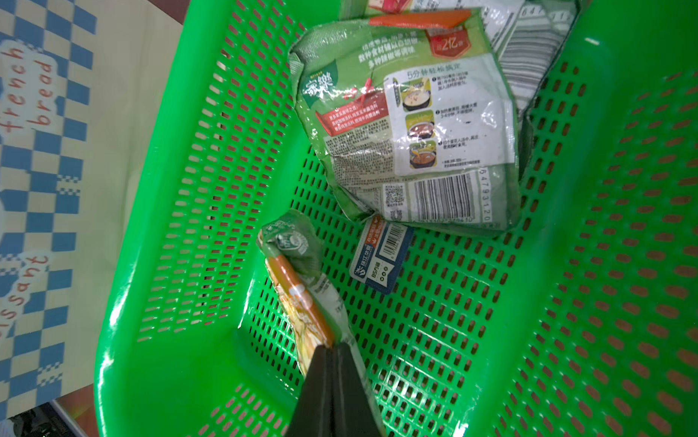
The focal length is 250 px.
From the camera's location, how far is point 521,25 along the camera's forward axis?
0.461 feet

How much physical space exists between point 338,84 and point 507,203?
118 millimetres

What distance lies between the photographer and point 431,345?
0.182 meters

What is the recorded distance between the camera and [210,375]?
204 mm

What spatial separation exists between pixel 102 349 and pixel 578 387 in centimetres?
27.3

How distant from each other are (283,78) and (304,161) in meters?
0.060

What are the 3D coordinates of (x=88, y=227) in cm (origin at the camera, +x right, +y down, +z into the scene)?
(-18.2, 0.6, 16.6)

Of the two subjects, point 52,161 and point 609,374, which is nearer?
point 609,374

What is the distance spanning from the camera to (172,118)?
0.464 feet

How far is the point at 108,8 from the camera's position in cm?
16.6

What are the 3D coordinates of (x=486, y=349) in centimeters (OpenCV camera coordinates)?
(8.9, 7.9, 17.2)

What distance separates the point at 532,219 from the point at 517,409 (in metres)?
0.106

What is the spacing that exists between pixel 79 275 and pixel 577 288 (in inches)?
12.30

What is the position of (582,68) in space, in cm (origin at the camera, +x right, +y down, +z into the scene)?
(13.8, -8.3, 15.9)

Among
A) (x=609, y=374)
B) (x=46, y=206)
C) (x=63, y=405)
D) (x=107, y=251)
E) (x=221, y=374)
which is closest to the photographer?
(x=609, y=374)

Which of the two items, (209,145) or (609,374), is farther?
(209,145)

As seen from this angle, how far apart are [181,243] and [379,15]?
18.8 cm

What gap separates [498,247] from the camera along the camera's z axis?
0.563 ft

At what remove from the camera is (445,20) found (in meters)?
0.145

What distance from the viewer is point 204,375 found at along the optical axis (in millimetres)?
201

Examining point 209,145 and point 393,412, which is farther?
point 393,412

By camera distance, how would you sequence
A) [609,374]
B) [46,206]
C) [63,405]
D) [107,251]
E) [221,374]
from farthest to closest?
[63,405], [221,374], [107,251], [46,206], [609,374]

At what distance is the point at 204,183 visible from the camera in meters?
0.168
